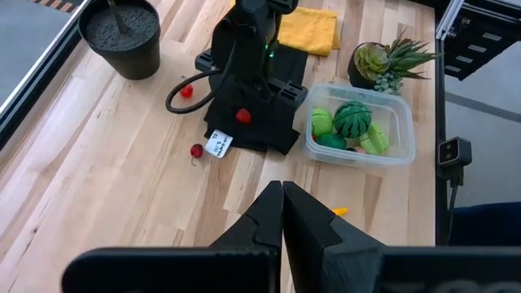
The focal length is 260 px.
true width of the small white tag: 36 mm
less depth (the small red cherry at [242, 116] vs the yellow cloth at [308, 33]): the small red cherry
distance from the small red cherry at [242, 116] to the yellow cloth at [308, 33]: 258 mm
